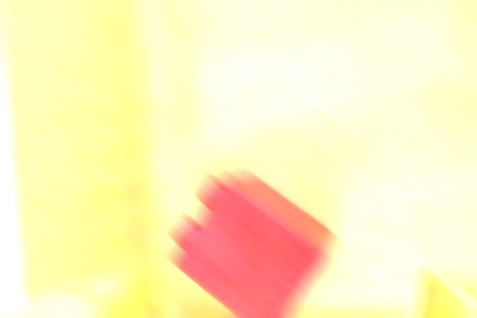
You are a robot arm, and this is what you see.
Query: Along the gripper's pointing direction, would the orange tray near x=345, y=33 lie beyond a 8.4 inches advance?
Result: No.
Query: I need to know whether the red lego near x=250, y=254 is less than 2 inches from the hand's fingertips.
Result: Yes.
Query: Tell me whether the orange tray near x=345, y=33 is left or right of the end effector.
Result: Right.
